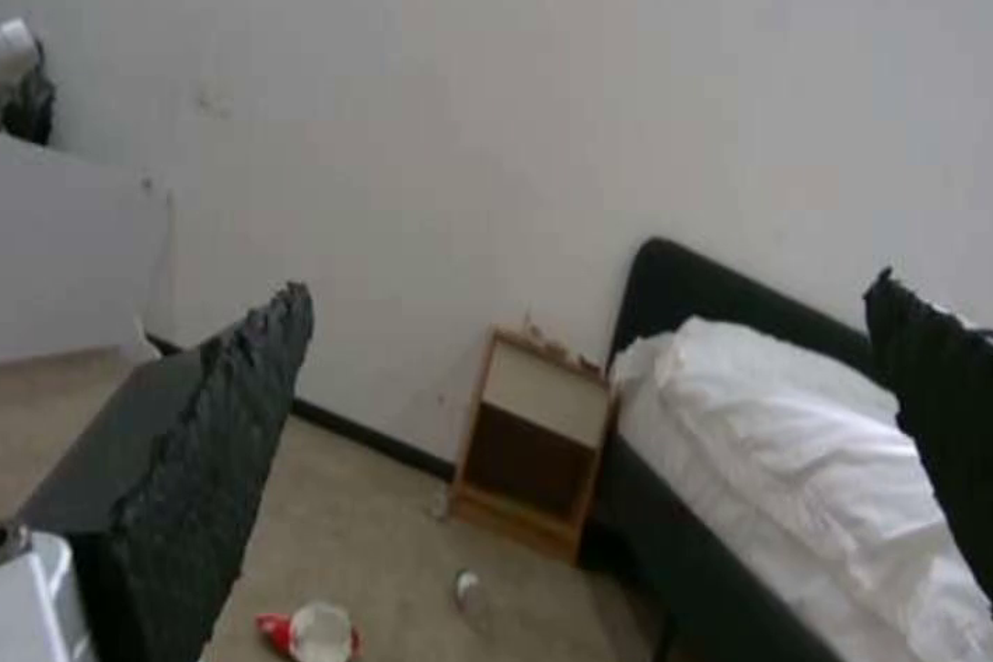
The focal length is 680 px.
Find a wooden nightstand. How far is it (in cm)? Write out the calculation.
Pixel: (524, 480)
Opposite edges: (470, 429), (598, 460)
Apparent span = sqrt((598 - 470)^2 + (460 - 429)^2) = 132 px
True span ≈ 39.3 cm
Distance from the camera = focal length * true span / apparent span = 680 * 39.3 / 132 = 202.5 cm
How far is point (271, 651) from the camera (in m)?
1.070
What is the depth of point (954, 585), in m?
0.696
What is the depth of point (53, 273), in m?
1.670
